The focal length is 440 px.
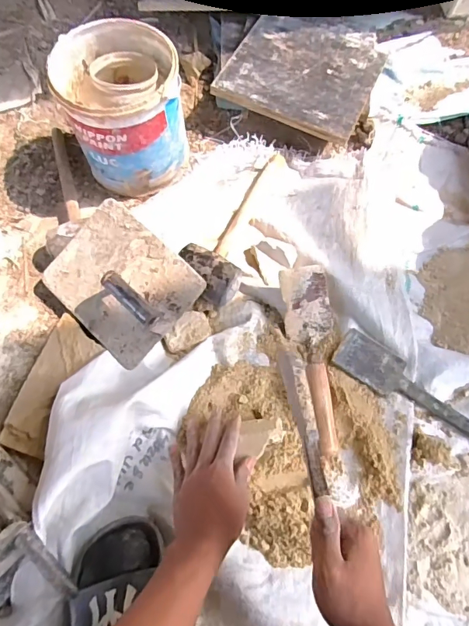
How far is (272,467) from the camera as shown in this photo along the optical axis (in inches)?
22.75

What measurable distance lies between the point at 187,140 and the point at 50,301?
0.37m

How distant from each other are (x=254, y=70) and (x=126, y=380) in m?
0.57

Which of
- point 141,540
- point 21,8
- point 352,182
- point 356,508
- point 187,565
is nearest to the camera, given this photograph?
point 187,565

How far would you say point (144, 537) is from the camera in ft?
1.72

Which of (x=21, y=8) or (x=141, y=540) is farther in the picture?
(x=21, y=8)

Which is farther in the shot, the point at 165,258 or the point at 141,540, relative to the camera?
the point at 165,258

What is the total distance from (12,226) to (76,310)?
22.2 centimetres

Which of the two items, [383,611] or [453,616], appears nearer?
[383,611]

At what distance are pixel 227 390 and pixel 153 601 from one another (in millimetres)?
294

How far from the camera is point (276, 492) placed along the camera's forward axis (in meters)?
0.57

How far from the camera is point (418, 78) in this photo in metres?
0.85

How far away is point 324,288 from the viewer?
2.125 feet

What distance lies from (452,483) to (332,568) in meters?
0.28

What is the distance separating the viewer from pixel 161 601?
0.38 metres

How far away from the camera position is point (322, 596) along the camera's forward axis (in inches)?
15.22

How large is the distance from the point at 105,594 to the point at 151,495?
123mm

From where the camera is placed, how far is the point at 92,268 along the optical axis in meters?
0.65

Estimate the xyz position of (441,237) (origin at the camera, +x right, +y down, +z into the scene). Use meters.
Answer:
(0.342, -0.125, 0.722)

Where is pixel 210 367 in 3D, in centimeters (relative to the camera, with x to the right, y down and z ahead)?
(-3.5, 8.1, 65.0)

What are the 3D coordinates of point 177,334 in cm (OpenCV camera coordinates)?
(-8.4, 3.2, 64.6)

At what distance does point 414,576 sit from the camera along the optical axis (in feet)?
1.77

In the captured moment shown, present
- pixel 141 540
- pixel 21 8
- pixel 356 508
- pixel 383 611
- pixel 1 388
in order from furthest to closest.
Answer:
pixel 21 8, pixel 1 388, pixel 356 508, pixel 141 540, pixel 383 611
